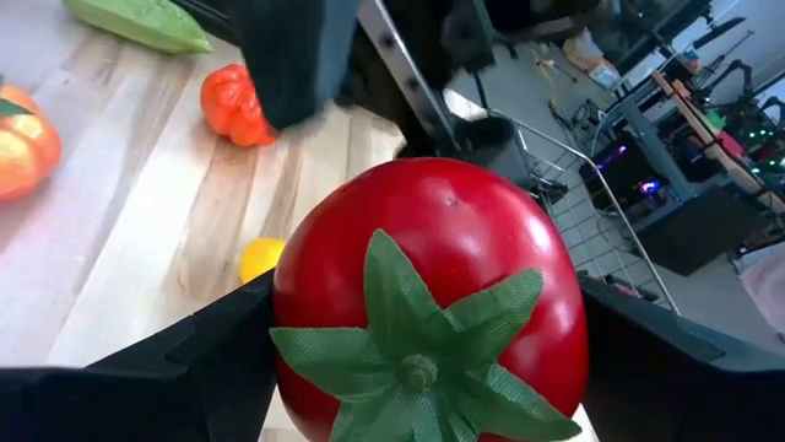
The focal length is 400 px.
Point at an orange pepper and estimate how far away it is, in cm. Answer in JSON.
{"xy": [229, 102], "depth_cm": 35.8}
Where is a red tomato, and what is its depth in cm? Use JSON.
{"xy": [472, 231], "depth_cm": 7.1}
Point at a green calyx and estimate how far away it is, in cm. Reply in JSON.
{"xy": [412, 375], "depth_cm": 6.7}
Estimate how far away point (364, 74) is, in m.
0.164
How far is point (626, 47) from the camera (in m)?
4.732
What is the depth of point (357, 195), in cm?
7.7
